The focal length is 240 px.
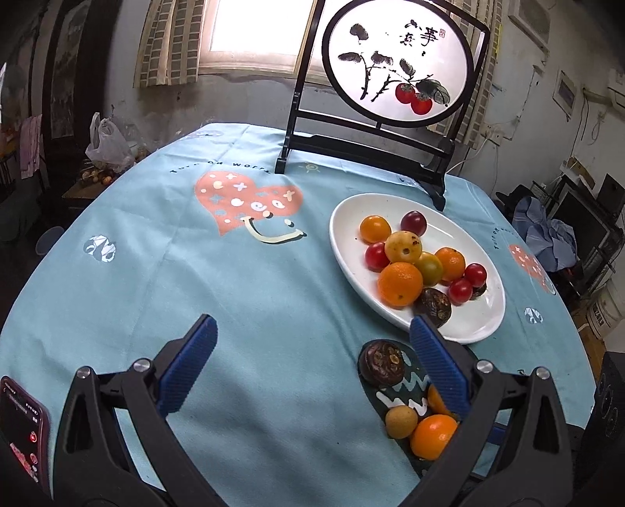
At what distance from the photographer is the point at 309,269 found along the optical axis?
0.817ft

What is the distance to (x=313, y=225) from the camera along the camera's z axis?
30.9 cm

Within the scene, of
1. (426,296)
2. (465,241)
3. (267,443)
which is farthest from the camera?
(465,241)

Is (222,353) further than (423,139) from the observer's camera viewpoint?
No

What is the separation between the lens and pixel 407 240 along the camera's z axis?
221 millimetres

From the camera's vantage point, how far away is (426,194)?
0.498m

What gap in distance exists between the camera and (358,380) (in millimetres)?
172

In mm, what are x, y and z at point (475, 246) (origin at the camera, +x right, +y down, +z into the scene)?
(257, -2, 316)

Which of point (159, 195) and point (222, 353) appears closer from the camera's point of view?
point (222, 353)

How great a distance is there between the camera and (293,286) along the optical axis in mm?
229

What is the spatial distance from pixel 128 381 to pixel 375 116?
1.669ft

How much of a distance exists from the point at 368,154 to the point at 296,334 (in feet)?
1.332

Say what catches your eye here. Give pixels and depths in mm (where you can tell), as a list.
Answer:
- small tan fruit (401, 421): 131 mm
- dark brown fruit (382, 364): 164 mm
- white plate (484, 323): 212 mm
- phone (23, 429)
- round painted panel (395, 74): 352 mm

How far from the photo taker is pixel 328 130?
1.003 m

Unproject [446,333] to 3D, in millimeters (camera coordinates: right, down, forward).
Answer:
(138, 89, 209)

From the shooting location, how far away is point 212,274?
21.5 centimetres

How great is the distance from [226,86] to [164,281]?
1048mm

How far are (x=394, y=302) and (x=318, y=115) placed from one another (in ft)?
1.220
